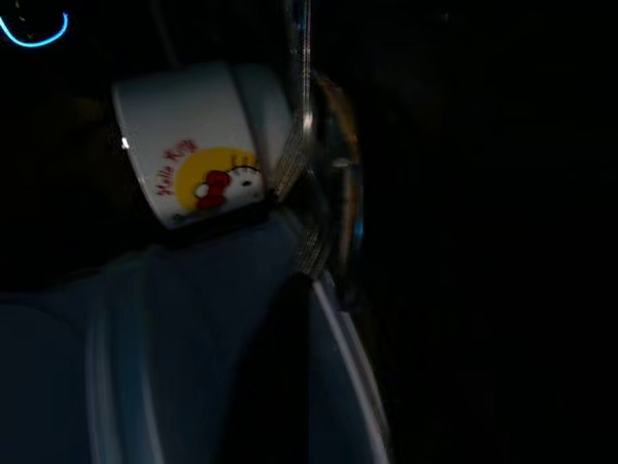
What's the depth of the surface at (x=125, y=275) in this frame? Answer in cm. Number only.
14.6

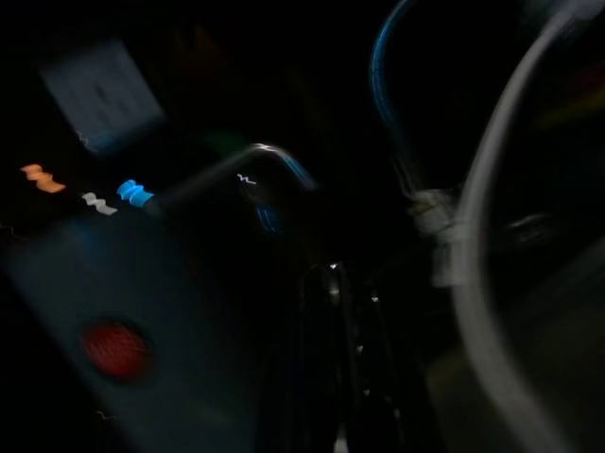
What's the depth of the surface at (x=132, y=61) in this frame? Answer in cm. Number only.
39.7

